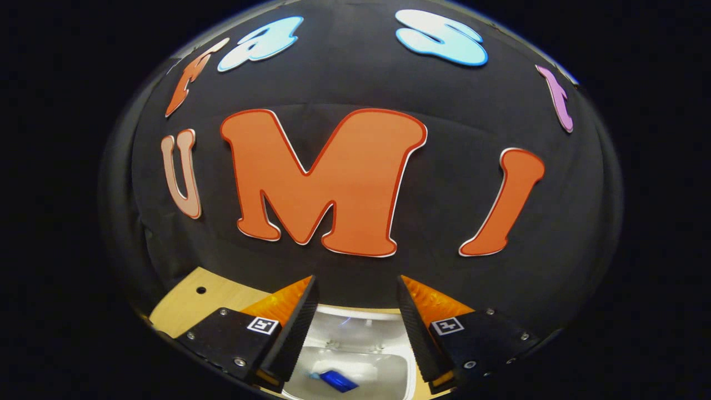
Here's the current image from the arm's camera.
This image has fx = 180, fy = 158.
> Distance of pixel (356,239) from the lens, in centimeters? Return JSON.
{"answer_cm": 31.7}
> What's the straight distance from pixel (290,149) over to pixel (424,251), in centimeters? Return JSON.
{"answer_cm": 32.7}
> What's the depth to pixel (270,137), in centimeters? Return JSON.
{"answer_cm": 24.8}
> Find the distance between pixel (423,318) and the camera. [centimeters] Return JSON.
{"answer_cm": 7.7}
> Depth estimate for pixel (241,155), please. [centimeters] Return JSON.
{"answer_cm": 26.7}
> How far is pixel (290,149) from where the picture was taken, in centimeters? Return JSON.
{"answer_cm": 25.2}
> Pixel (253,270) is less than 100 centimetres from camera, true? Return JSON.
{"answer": true}
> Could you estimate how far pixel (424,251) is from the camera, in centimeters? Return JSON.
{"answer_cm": 33.1}
